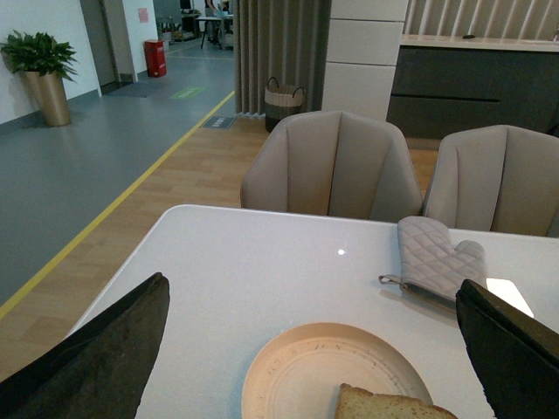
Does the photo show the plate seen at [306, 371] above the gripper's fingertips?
No.
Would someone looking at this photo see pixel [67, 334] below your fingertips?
Yes.
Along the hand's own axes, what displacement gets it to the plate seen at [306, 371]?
1.1 in right, then 13.6 in down, then 8.6 in forward.
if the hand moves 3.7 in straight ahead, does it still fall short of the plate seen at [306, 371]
Yes.
